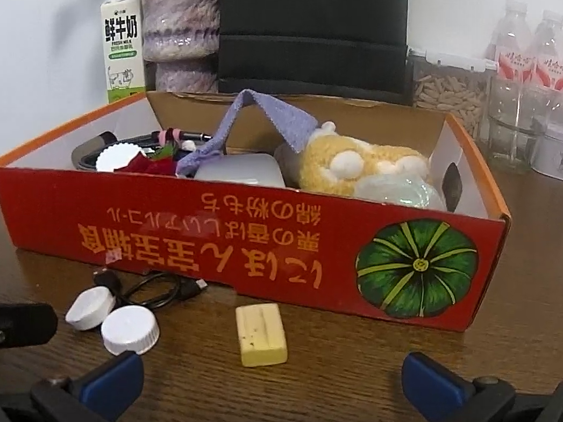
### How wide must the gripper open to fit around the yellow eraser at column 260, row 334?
~2.2 centimetres.

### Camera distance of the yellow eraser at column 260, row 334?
~18.5 centimetres.

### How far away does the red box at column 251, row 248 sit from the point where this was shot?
~20.3 centimetres.

